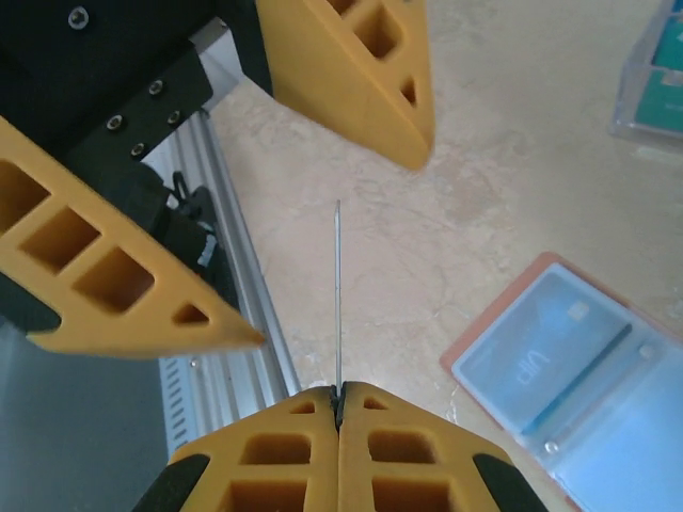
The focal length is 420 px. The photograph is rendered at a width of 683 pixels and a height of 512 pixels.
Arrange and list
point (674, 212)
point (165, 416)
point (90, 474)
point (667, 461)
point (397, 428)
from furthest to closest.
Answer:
1. point (90, 474)
2. point (165, 416)
3. point (674, 212)
4. point (667, 461)
5. point (397, 428)

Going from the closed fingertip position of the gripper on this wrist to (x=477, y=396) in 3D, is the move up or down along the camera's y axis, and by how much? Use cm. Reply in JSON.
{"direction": "down", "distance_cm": 5.6}

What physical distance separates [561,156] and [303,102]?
24.7 cm

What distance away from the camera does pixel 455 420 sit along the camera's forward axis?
0.269 meters

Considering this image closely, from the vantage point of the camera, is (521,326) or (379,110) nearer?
(379,110)

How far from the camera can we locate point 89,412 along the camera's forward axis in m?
0.491

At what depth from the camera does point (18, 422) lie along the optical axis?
1.871ft

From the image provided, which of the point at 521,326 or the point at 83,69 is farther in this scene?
the point at 521,326

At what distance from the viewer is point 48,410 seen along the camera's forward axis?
0.543 meters

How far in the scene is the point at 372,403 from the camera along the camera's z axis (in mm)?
82

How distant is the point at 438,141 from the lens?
370mm

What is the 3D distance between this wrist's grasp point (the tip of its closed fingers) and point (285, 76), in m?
0.091

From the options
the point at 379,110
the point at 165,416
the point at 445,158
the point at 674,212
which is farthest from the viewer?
the point at 165,416

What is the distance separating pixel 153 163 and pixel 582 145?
606 millimetres

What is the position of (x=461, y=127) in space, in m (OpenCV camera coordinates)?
(0.106, -0.109, 0.362)

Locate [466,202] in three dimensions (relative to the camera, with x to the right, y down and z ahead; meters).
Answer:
(0.100, -0.040, 0.329)

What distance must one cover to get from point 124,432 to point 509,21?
559 mm

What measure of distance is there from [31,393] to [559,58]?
2.458 ft

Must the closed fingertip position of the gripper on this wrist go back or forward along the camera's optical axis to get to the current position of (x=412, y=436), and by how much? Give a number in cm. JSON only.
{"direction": "back", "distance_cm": 2.3}

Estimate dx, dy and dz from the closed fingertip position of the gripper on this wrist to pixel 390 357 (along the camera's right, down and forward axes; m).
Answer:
(0.037, 0.043, 0.217)

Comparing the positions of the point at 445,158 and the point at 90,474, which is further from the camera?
the point at 90,474

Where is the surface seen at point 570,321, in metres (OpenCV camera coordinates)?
(0.137, 0.040, 0.247)

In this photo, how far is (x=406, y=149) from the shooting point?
0.104 meters

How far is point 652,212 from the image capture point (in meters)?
0.255

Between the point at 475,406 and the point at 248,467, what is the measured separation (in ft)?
0.781

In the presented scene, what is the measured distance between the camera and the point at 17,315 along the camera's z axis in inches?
2.78

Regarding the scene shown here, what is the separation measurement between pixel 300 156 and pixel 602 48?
291 mm
